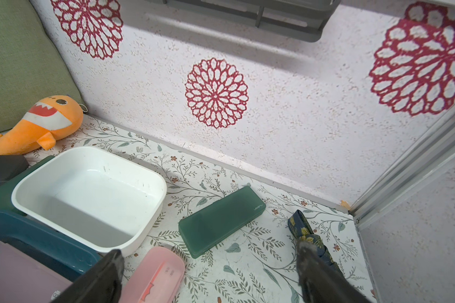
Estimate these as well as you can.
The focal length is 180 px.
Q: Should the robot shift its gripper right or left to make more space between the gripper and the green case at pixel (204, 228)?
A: right
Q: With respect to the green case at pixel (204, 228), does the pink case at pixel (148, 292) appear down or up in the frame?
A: down
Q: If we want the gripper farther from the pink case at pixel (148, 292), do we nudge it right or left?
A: right
